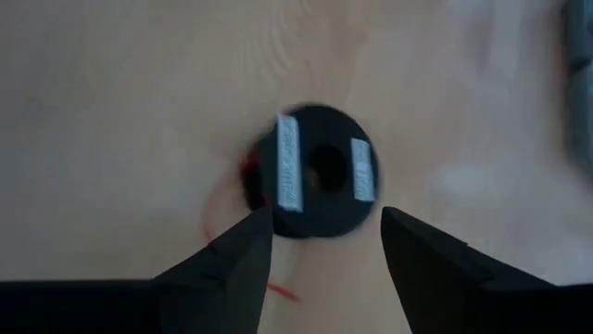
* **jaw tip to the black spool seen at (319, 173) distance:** 50 mm
